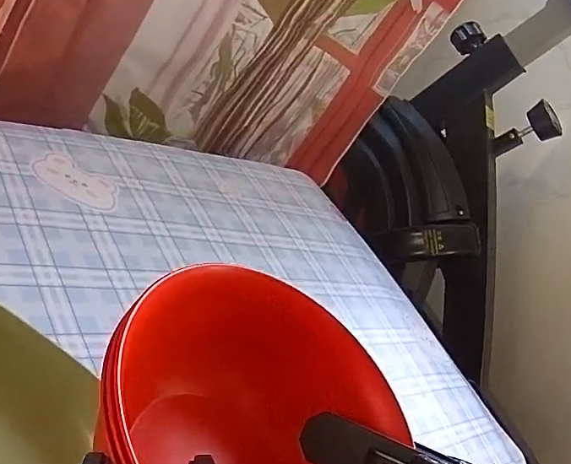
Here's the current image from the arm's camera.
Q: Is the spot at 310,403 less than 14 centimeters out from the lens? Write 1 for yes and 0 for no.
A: 0
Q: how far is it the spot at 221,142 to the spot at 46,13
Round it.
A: 26 centimeters
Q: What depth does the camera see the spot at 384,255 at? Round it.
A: 86 centimeters
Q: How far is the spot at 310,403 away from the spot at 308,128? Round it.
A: 56 centimeters
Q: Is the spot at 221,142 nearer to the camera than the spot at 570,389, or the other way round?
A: The spot at 221,142
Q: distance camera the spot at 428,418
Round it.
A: 46 centimeters
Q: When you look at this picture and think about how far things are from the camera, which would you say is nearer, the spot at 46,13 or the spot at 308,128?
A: The spot at 46,13
